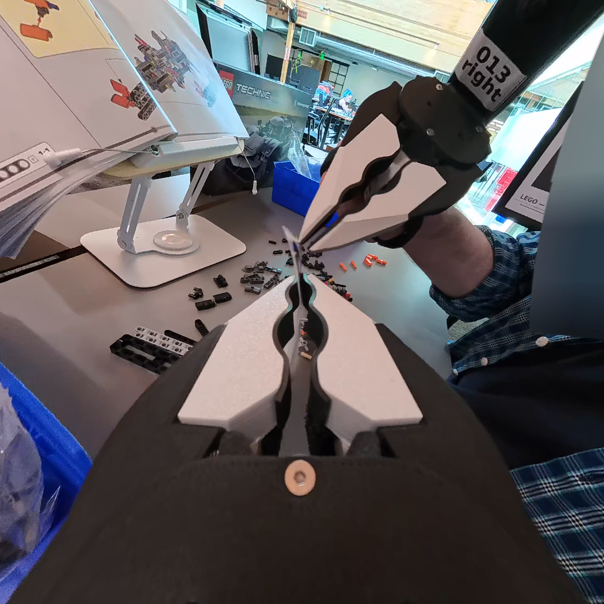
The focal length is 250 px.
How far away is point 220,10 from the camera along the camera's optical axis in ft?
2.26

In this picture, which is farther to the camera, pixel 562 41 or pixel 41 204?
pixel 41 204

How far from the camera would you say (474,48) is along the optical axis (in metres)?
0.15

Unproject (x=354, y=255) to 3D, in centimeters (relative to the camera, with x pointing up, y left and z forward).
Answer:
(11.4, -12.8, 62.5)

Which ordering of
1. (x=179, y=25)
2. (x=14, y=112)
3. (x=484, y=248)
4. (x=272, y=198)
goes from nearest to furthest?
(x=14, y=112), (x=484, y=248), (x=179, y=25), (x=272, y=198)

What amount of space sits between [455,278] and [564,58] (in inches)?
255.93

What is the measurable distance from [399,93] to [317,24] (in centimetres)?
710.7

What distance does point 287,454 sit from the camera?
248 mm

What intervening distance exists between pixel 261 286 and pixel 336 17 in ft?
22.62

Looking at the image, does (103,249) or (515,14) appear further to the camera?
(103,249)

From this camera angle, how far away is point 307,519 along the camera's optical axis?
0.04 meters

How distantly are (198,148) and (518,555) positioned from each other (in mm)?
408

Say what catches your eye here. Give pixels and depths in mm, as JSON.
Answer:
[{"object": "instruction book", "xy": [98, 98], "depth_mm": 226}, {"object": "white stand", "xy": [163, 248], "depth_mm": 424}]

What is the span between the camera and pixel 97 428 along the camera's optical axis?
0.22 meters

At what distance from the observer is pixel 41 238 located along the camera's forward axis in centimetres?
37.8

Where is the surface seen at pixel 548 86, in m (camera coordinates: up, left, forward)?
(3.501, -4.018, 4.126)

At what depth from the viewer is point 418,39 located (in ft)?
15.21

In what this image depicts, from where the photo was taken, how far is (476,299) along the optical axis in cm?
34.6
